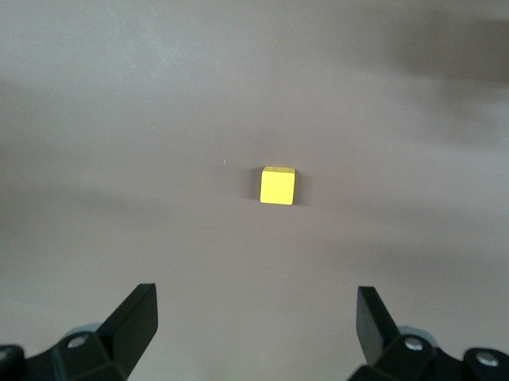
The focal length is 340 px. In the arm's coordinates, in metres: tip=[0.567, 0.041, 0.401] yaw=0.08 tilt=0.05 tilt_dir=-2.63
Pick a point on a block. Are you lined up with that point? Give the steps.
Block: pixel (278, 185)
Going straight down, the gripper lands at: (284, 177)
Error right in the image ≈ -0.010 m
Error up in the image ≈ -0.011 m
Image right, in the arm's axes = (cos(yaw), sin(yaw)) = (cos(0.08), sin(0.08)) = (0.997, 0.080)
Image up, in the arm's axes = (-sin(yaw), cos(yaw)) = (-0.080, 0.997)
Move = error right * image right + error up * image up = -0.010 * (0.997, 0.080) + (-0.011) * (-0.080, 0.997) = (-0.009, -0.012) m
Goal = tip + move = (0.567, 0.041) + (-0.009, -0.012) = (0.558, 0.029) m
Length of the move = sqrt((-0.009)^2 + (-0.012)^2) = 0.015 m
Lined up (within 0.02 m)? 0.015 < 0.02, so yes
